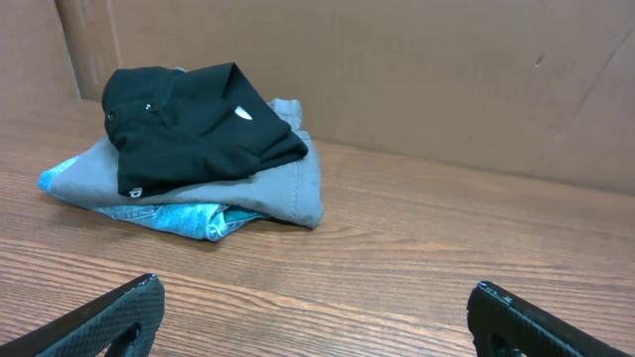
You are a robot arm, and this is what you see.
Pushing the fabric at [201, 211] from its left side in the image, would it travel toward the edge or the middle of the photo?
a. the edge
b. the middle
b
With columns numbered from the right edge, is the column shift that would bring the black garment at [189, 143] to the centre negative or positive?
a. negative
b. positive
a
